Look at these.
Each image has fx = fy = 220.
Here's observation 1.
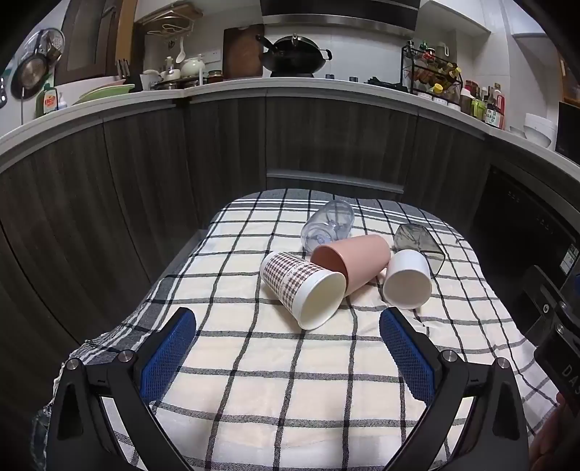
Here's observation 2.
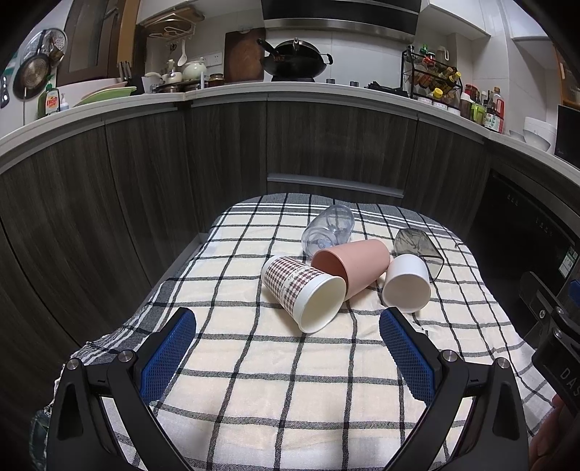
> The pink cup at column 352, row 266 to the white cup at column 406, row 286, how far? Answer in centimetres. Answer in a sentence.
My estimate is 8.3 cm.
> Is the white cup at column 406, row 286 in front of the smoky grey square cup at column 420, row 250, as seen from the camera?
yes
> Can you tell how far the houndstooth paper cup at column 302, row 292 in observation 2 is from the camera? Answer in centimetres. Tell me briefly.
Somewhere near 22.8 cm.
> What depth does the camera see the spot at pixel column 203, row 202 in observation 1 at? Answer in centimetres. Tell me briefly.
Roughly 104.8 cm.
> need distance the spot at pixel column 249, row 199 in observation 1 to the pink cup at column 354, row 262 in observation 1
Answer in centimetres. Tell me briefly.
36.5 cm or so.
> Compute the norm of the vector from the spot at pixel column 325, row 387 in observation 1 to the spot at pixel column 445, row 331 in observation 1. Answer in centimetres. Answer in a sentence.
They're about 18.7 cm apart.
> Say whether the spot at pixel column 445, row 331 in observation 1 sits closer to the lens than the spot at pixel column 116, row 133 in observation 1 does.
yes
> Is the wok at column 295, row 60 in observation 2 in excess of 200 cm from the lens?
no
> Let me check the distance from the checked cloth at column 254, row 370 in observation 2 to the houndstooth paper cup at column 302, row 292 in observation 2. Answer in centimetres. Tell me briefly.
Around 10.0 cm, point to point.
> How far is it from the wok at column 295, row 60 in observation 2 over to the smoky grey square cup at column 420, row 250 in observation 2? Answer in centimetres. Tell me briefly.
Estimated: 96.6 cm.
